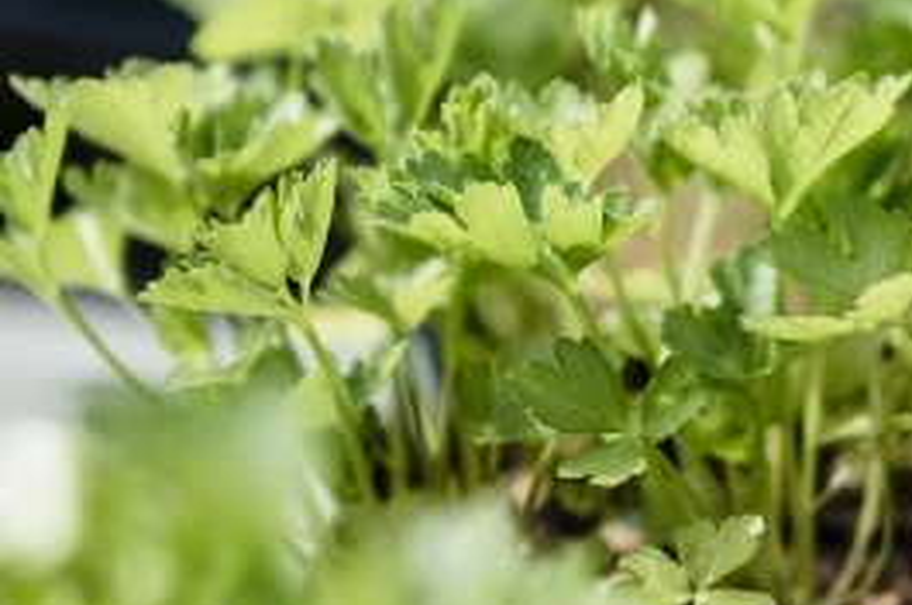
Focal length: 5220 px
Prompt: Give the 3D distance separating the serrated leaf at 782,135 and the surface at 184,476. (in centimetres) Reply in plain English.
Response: Around 12.9 cm.

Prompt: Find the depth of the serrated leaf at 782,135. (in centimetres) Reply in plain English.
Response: About 72.5 cm.

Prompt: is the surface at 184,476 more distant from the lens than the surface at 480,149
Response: No.

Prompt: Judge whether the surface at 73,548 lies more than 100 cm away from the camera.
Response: No.

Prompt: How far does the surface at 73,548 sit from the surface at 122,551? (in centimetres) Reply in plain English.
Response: Straight line: 0.7 cm.

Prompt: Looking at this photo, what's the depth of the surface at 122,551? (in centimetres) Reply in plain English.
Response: Maybe 64.8 cm.

